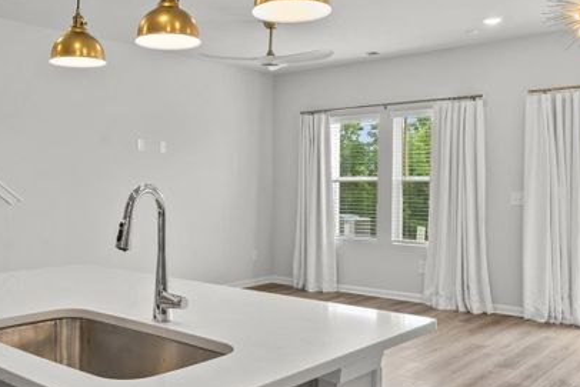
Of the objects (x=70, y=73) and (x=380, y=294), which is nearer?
(x=70, y=73)

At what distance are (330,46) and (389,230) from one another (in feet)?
7.28

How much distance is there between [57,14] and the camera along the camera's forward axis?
5.07m

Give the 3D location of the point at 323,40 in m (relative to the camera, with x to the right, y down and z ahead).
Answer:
(0.31, -1.51, 6.27)

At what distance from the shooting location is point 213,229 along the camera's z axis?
737cm

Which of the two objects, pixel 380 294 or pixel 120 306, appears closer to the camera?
pixel 120 306

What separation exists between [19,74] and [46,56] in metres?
0.33

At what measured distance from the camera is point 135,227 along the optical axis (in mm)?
6396

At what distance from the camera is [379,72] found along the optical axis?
730 centimetres

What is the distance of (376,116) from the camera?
24.4ft

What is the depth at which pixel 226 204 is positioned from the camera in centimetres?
756

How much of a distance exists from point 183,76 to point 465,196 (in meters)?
3.24

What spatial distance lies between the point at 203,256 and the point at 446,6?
3747 mm

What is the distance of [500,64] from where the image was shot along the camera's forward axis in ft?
21.4

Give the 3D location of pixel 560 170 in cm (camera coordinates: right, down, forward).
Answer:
(242, -22, 611)

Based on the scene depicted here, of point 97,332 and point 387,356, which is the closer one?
point 97,332

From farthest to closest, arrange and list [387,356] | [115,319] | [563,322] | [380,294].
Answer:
[380,294], [563,322], [387,356], [115,319]

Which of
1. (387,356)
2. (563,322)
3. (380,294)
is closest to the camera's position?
(387,356)

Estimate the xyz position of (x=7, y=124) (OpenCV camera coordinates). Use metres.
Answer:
(-2.45, -0.59, 5.19)

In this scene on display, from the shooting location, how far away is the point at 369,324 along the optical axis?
185 centimetres

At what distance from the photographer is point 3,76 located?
5.14m

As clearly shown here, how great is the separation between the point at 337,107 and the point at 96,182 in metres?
3.08

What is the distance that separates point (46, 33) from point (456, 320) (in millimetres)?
4660
